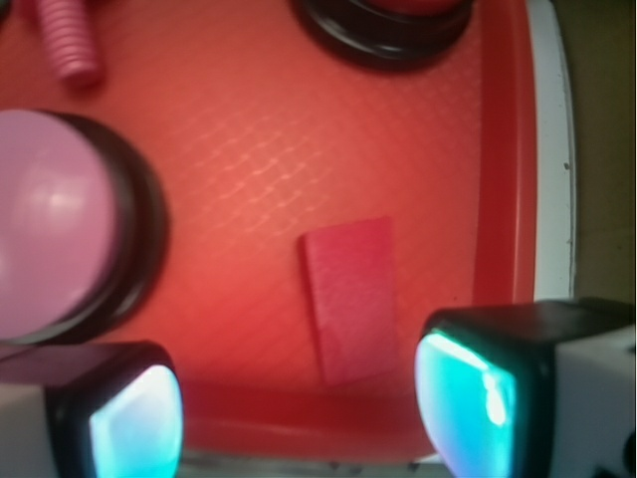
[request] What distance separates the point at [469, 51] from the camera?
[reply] 151 mm from the camera.
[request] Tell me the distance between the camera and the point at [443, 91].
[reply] 149 mm.
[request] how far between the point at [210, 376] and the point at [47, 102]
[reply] About 131 mm, straight-line.
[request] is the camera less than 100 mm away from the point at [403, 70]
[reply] no
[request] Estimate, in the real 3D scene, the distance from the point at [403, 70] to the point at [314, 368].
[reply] They're about 137 mm apart.
